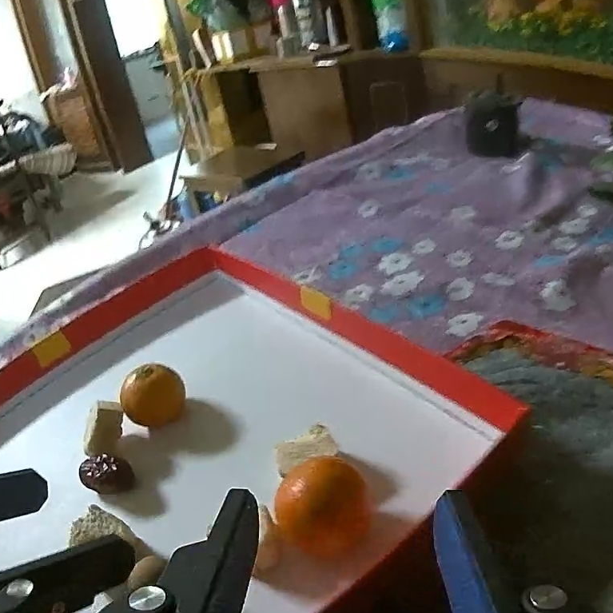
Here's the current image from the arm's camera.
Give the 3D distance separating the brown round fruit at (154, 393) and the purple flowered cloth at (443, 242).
22.8 cm
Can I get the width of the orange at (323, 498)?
3.4 cm
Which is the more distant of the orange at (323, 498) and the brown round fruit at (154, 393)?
The brown round fruit
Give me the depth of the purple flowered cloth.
34.3 cm
